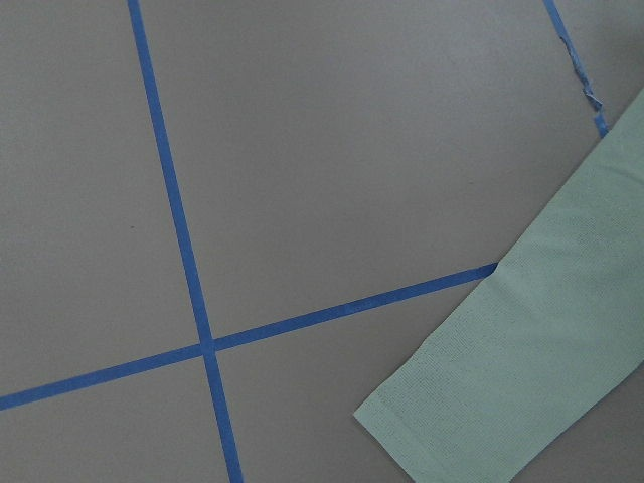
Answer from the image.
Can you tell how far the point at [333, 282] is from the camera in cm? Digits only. 39.5
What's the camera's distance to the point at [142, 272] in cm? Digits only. 38.6
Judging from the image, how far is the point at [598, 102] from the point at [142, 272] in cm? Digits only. 45.0
